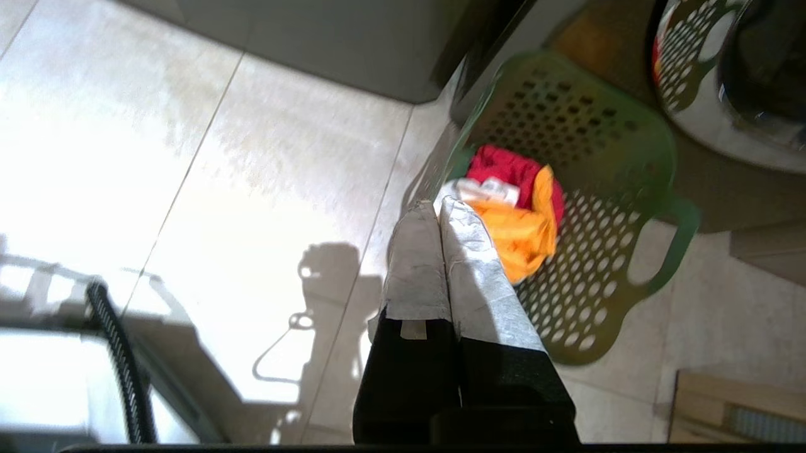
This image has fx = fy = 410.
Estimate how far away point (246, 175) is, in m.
0.752
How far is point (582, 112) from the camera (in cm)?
62.1
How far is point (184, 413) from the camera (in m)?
0.479
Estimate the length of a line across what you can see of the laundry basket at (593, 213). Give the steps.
True size ≈ 35.9 cm
Opposite edges: (505, 61), (643, 300)
Apparent size = √((643 - 505)² + (300 - 61)²) = 276 px
